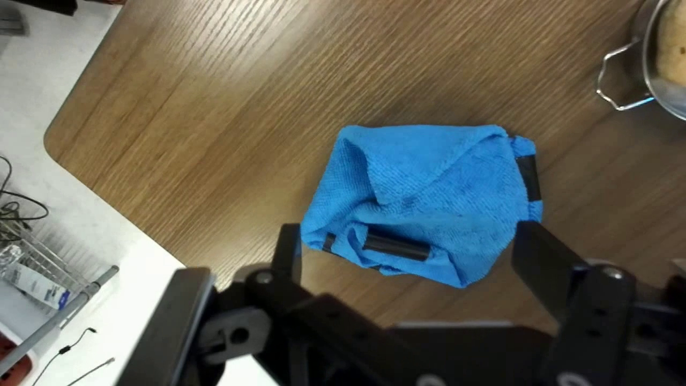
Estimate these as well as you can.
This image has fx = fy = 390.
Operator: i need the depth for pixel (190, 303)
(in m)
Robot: 0.100m
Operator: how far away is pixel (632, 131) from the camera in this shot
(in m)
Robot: 0.260m
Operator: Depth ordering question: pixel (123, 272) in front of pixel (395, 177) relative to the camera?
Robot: nope
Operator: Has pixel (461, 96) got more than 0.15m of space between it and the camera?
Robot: yep
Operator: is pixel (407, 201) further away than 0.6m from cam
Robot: nope
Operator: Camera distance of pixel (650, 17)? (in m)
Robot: 0.214m
